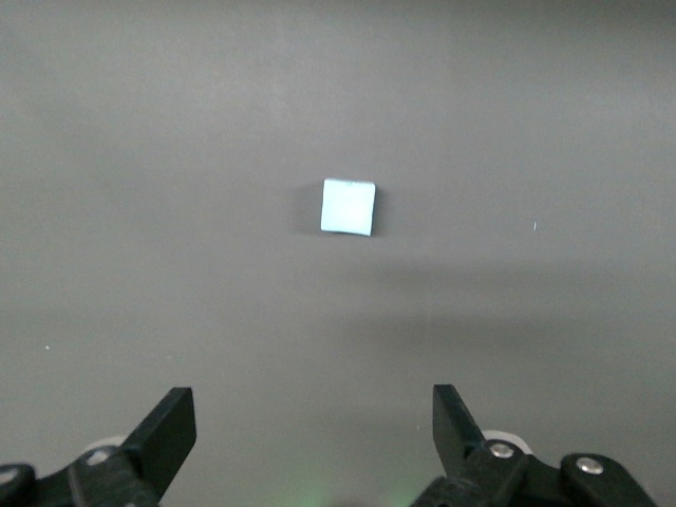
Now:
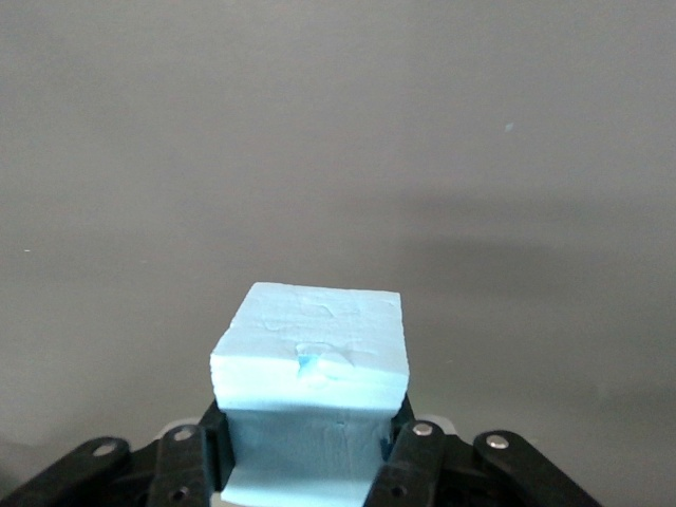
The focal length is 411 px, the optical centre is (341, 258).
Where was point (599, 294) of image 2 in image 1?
[631, 387]
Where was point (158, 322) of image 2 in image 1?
hidden
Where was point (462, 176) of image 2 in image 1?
[490, 274]
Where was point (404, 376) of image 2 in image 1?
moved
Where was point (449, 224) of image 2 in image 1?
[479, 319]
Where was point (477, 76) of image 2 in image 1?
[501, 184]
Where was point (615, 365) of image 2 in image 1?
[656, 464]
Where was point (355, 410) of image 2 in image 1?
moved
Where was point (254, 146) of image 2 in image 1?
[289, 246]
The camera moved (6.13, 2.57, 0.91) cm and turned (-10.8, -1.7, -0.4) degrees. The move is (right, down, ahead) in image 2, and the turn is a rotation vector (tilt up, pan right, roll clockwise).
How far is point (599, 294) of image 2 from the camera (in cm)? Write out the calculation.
Same point in image 1: (631, 387)
Lens distortion: small
Corrected for the turn = (631, 387) rotated by (10.8, 1.7, 0.4) degrees = (637, 310)
Parallax in x = 637 - 599 = 38 px
Pixels from centre = 637 - 341 = 296 px
Depth = (focal length × move right - pixels from centre × move ahead) / parallax = (411 × 6.13 - 296 × 0.91) / 38 = (2519.43 - 269.36) / 38 = 2250.07 / 38 = 59.2 cm
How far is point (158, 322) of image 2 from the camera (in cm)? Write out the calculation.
Same point in image 1: hidden, so can't triangulate
Depth by eye ≈ 66.3 cm
